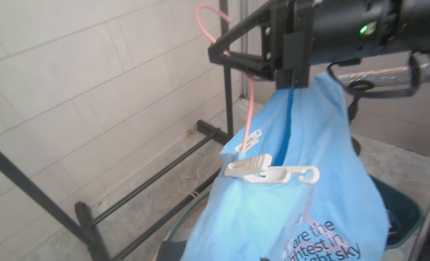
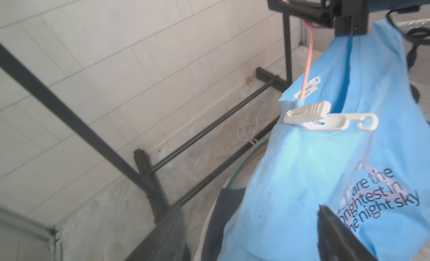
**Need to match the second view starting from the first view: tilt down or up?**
down

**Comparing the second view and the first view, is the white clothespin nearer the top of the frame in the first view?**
no

